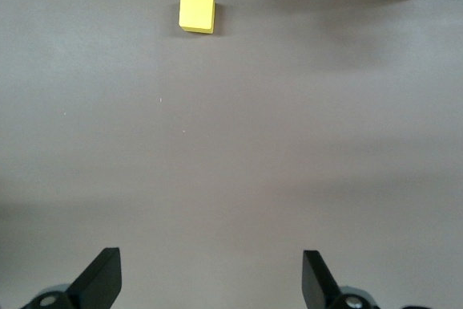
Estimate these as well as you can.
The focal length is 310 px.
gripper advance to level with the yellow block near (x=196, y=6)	0.34 m
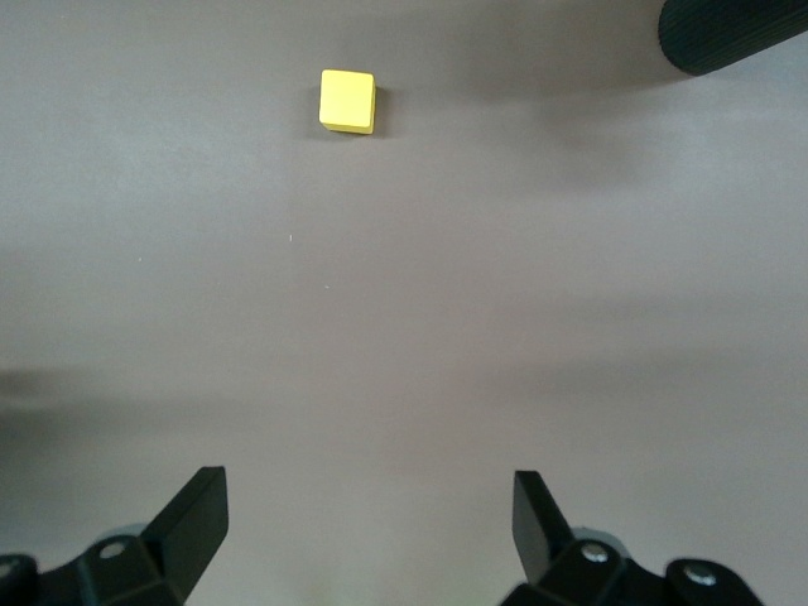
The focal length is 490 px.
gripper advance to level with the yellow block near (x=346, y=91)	0.34 m
